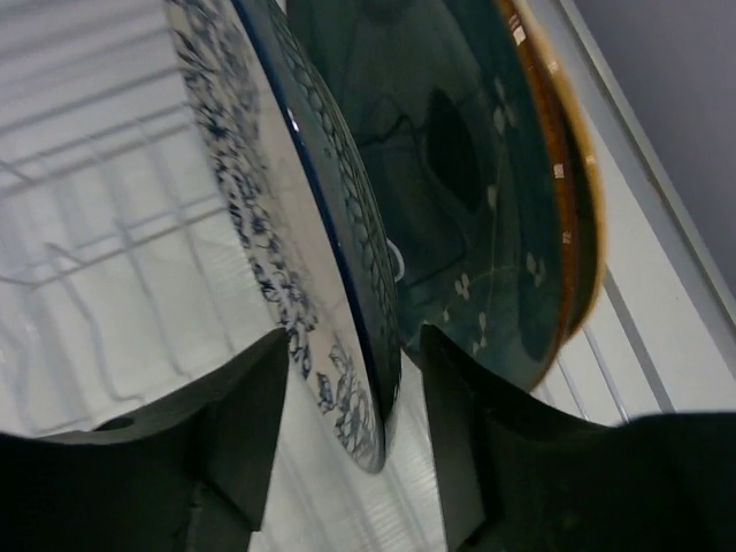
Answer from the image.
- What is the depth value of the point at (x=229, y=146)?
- About 10.1 inches
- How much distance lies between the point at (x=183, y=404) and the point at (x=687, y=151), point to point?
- About 15.6 inches
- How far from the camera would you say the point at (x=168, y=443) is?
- About 2.5 inches
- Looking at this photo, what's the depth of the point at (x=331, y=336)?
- About 8.9 inches
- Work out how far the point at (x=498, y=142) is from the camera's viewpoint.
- About 5.3 inches
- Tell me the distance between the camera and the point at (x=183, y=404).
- About 3.4 inches
